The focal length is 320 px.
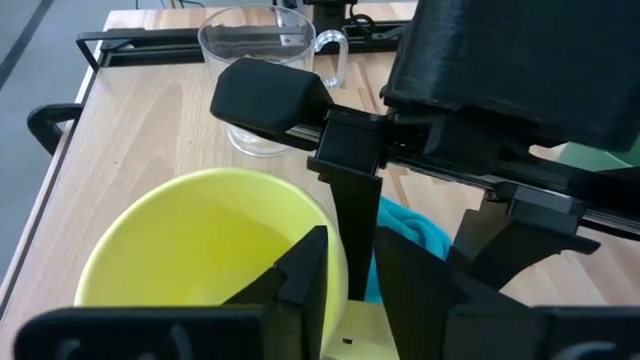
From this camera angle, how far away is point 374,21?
1.957 ft

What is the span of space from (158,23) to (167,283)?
641 mm

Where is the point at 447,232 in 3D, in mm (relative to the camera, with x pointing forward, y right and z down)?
(386, 149, 58)

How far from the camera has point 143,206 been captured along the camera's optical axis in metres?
0.123

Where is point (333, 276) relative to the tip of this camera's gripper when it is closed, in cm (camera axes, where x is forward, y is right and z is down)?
(0.6, -0.6, 1.4)

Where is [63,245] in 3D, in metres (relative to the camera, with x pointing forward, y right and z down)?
(0.201, -0.162, 0.039)

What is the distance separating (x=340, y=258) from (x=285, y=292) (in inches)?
2.23

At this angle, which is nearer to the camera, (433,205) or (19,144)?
(433,205)

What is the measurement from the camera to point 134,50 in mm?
524

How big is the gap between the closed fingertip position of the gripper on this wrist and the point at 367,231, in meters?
0.020

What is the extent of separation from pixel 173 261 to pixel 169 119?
0.171 meters

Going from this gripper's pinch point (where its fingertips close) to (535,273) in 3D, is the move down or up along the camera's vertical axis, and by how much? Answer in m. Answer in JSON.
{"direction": "down", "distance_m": 0.082}

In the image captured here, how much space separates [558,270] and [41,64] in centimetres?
247.2

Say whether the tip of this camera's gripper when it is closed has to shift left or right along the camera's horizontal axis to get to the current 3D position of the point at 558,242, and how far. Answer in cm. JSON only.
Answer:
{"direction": "right", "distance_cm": 6.8}

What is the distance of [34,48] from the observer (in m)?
1.886

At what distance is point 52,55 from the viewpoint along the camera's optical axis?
1856mm

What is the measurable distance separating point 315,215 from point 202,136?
0.570ft

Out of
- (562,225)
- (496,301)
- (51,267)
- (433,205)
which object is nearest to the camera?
(496,301)

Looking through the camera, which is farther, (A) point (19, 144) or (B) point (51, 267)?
(A) point (19, 144)

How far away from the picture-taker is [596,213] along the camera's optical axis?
0.390 feet

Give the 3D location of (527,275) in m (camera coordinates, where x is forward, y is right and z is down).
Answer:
(0.361, 0.230, 0.103)

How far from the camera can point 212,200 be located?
13.5cm

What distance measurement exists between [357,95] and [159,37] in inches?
13.53

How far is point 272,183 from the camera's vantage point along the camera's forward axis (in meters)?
0.127

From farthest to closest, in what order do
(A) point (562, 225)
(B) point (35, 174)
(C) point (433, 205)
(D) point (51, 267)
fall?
(B) point (35, 174) > (C) point (433, 205) > (D) point (51, 267) > (A) point (562, 225)

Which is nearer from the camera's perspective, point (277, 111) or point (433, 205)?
point (277, 111)

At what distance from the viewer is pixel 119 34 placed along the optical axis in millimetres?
526
